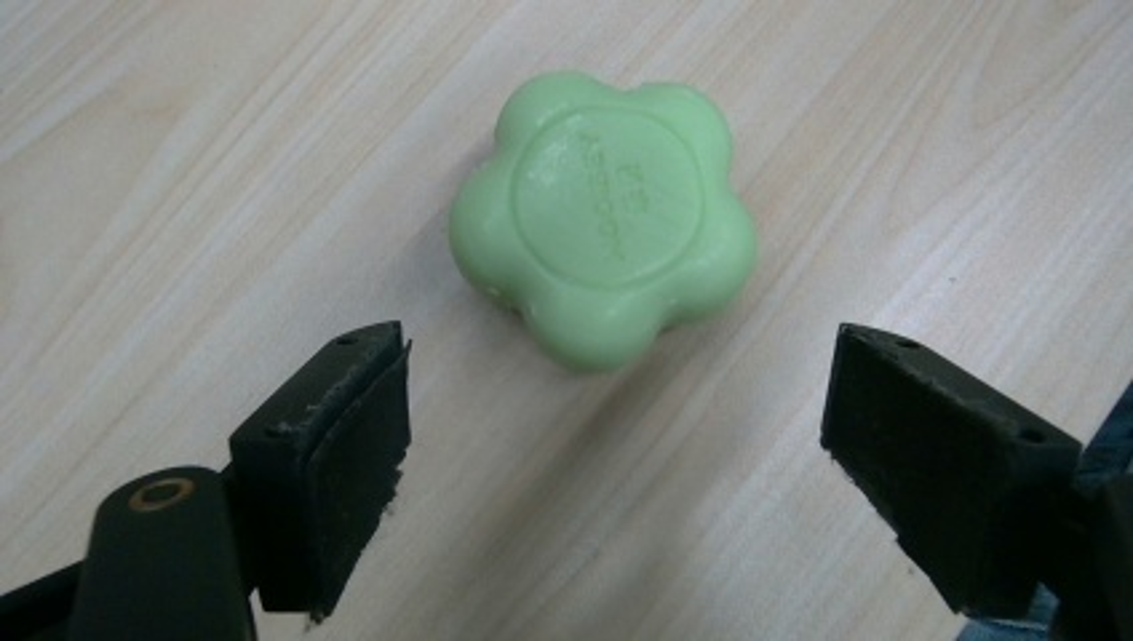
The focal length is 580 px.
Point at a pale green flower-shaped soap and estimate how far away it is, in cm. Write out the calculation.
Location: (602, 231)
Endpoints: (503, 114), (720, 308)
Size in the image = sqrt((720 - 503)^2 + (308 - 114)^2) = 291 px
Actual size ≈ 6.1 cm
Depth = focal length * actual size / size in the image = 580 * 6.1 / 291 = 12.2 cm
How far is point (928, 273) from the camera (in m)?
0.150
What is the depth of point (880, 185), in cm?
15.4
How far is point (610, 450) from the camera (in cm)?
14.4
